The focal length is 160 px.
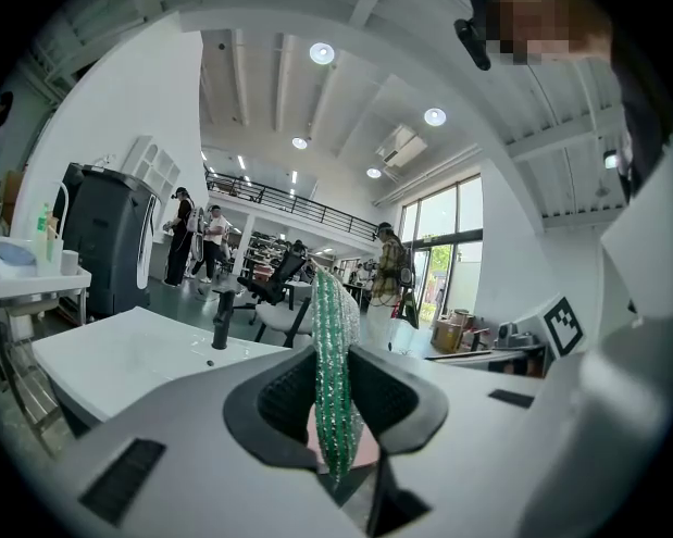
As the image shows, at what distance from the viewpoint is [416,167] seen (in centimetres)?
460.8

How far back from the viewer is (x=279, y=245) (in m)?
5.483

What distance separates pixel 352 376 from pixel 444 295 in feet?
15.008

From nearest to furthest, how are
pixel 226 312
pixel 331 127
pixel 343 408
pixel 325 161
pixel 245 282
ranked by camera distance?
pixel 343 408 < pixel 226 312 < pixel 245 282 < pixel 331 127 < pixel 325 161

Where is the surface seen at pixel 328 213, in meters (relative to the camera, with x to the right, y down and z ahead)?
(-0.274, -2.034, 5.798)

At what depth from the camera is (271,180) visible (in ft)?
18.240

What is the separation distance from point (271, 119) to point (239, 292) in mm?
5692

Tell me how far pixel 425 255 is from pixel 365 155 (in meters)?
3.969

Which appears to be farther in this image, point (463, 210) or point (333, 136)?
point (333, 136)

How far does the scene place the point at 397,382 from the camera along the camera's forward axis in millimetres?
62

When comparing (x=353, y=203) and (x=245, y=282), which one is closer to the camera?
(x=245, y=282)

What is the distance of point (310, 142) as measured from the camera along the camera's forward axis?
16.366 ft

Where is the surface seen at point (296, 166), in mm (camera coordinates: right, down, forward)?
(-1413, -3631, 5138)

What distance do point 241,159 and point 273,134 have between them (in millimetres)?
1447

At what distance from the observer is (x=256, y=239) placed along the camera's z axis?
5.296 metres

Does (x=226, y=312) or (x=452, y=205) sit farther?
(x=452, y=205)

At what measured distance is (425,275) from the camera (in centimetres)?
442.4

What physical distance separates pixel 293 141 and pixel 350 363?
20.004ft

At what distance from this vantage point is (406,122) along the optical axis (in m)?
3.376

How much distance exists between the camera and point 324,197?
5.678 meters

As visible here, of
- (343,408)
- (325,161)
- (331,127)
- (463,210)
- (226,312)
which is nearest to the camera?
(343,408)

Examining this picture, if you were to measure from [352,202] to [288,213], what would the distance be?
96.45 inches

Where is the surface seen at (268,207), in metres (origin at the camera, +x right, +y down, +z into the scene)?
(-2.320, -2.106, 5.098)
